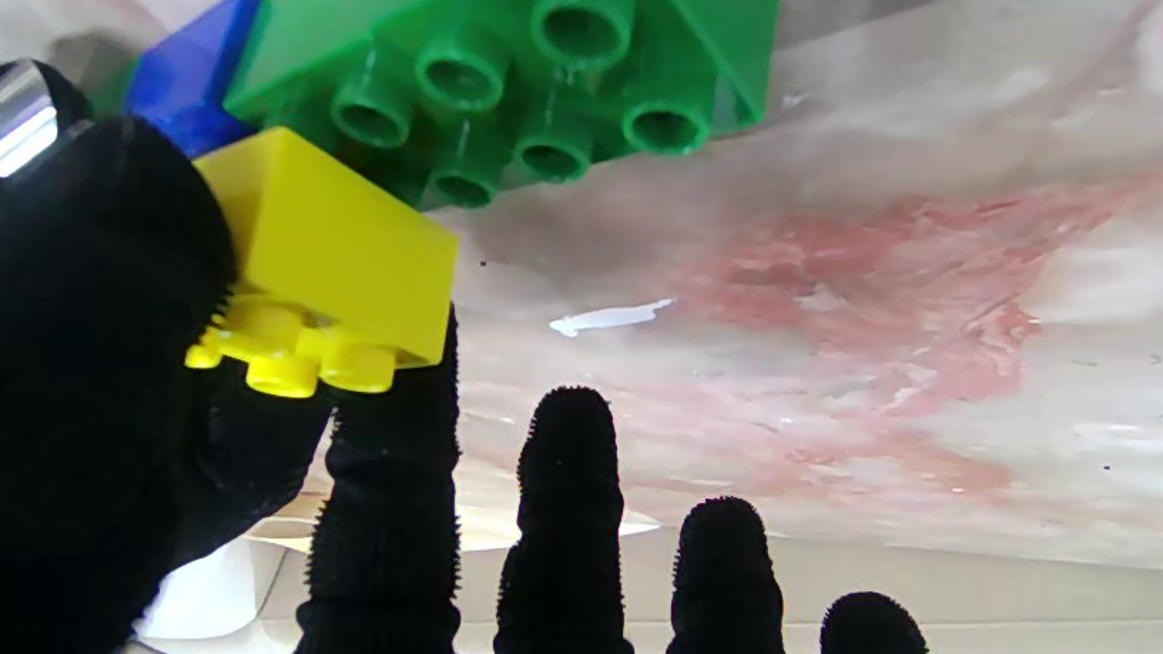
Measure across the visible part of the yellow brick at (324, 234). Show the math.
Physical size ≈ 3.0 cm
Edge pixels: (319, 383), (328, 154)
Apparent size = sqrt((328 - 319)^2 + (383 - 154)^2) = 229 px
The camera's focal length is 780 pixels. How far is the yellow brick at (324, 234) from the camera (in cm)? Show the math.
Depth = focal length * physical size / apparent size = 780 * 3.0 / 229 = 10.2 cm
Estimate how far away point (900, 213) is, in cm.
13.3
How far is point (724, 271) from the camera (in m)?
0.165
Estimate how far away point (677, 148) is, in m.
0.088
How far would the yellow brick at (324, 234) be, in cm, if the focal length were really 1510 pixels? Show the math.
Depth = focal length * physical size / apparent size = 1510 * 3.0 / 229 = 19.8 cm
